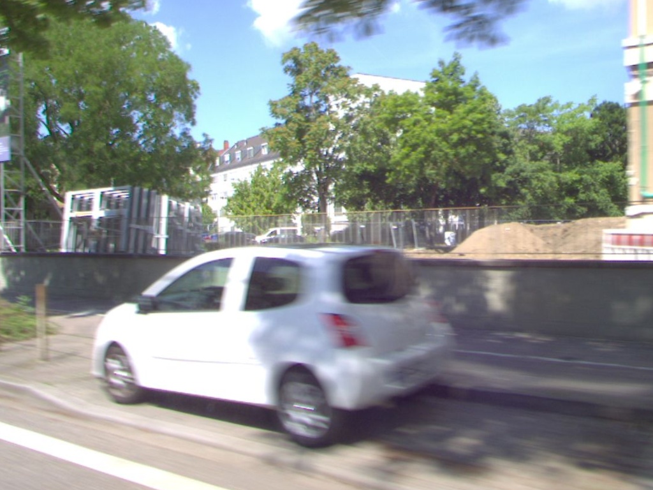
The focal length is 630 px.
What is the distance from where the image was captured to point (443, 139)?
1679 inches

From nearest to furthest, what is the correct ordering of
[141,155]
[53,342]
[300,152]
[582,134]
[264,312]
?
[264,312]
[53,342]
[141,155]
[300,152]
[582,134]

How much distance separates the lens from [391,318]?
499 centimetres

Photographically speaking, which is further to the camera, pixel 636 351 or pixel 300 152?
pixel 300 152

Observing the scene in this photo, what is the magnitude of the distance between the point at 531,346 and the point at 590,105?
207 ft

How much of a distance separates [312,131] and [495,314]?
35.6 m

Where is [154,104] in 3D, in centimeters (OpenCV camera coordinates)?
(-1004, -802, 3840)

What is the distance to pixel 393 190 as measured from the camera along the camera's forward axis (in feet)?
165

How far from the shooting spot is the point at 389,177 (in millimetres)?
41739

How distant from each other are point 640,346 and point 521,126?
58293 mm

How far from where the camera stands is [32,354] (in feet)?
27.6

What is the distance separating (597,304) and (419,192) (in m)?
46.6

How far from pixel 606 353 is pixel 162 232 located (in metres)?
13.7

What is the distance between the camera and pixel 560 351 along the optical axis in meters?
7.22

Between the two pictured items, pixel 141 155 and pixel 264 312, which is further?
pixel 141 155

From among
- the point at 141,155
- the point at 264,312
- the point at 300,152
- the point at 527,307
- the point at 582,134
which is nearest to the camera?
the point at 264,312

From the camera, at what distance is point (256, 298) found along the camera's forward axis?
5.22 m

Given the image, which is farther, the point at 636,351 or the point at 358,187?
the point at 358,187

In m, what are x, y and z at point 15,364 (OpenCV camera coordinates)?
(-3.61, 1.34, 7.85)

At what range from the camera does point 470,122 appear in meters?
36.4

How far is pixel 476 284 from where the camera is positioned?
8862 mm

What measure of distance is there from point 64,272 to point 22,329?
592 centimetres

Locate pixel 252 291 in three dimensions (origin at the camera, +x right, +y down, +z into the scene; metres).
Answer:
(-0.58, 0.36, 5.12)
